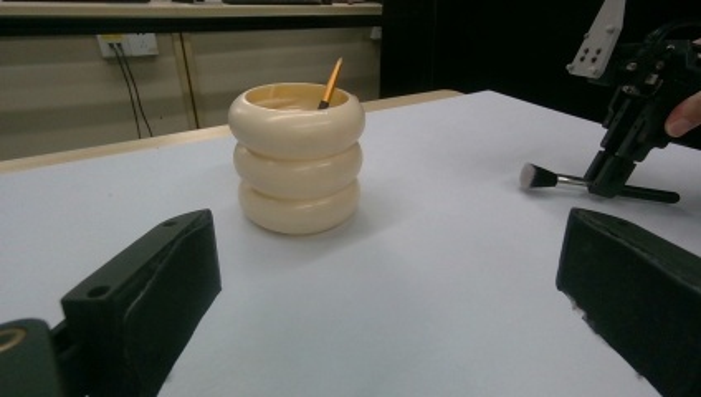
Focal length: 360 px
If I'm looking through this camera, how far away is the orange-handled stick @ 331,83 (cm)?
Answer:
29.0 centimeters
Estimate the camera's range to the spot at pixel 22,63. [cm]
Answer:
107.9 centimeters
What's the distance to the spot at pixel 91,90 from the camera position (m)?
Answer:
1.202 meters
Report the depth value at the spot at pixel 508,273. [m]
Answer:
0.255 meters
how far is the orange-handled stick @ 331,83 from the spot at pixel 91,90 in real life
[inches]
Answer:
50.4 inches
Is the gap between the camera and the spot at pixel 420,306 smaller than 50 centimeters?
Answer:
Yes
